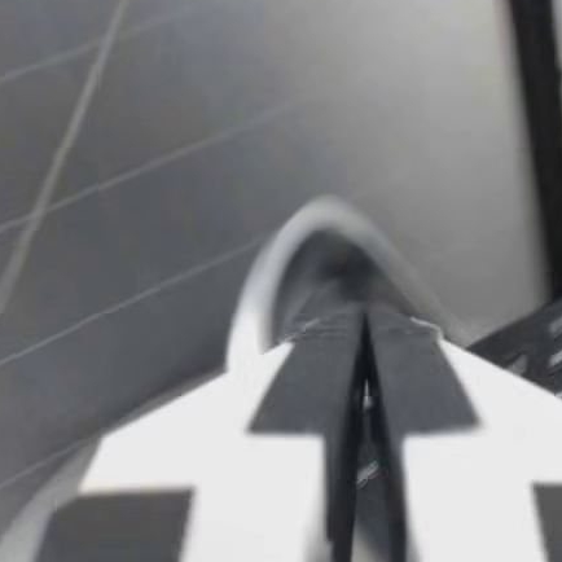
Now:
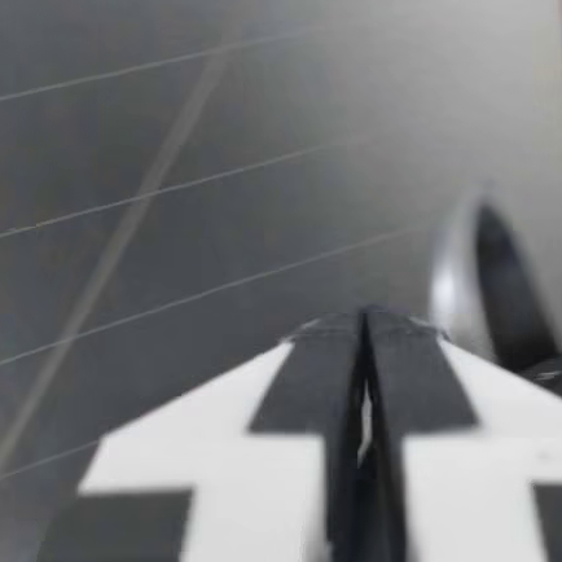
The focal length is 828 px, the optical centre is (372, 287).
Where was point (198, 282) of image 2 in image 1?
[107, 297]
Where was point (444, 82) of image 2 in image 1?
[354, 52]
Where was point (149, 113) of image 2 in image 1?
[24, 123]
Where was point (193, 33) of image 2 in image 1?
[62, 29]
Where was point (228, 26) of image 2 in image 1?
[101, 18]
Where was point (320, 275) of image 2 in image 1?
[241, 272]
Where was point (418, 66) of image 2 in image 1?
[323, 38]
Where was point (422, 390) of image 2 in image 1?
on the gripper
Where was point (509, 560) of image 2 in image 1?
on the gripper
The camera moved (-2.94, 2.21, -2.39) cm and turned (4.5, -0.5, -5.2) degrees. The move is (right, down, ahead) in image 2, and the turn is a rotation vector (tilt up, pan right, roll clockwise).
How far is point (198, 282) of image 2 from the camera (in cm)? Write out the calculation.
In image 1: (107, 297)
Lens distortion: small
With the camera's turn undone = (107, 297) rotated by (-4.5, 0.5, 5.2) degrees = (111, 338)
Shift in x = 111 − 198 = -87 px
Pixels from centre = 111 − 372 = -261 px
Depth = (focal length × move right − pixels from centre × move ahead) ÷ shift = (828 × (-2.94) − (-261) × (-2.39)) ÷ (-87) = (-2434.32 − 623.79) ÷ (-87) = -3058.11 ÷ (-87) = 35.2 cm
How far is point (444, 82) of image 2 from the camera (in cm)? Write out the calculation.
In image 1: (354, 52)
Lens distortion: small
With the camera's turn undone = (354, 52) rotated by (-4.5, 0.5, 5.2) degrees = (380, 120)
Shift in x = 380 − 444 = -64 px
Pixels from centre = 380 − 372 = 8 px
Depth = (focal length × move right − pixels from centre × move ahead) ÷ shift = (828 × (-2.94) − 8 × (-2.39)) ÷ (-64) = (-2434.32 − (-19.12)) ÷ (-64) = -2415.2 ÷ (-64) = 37.7 cm
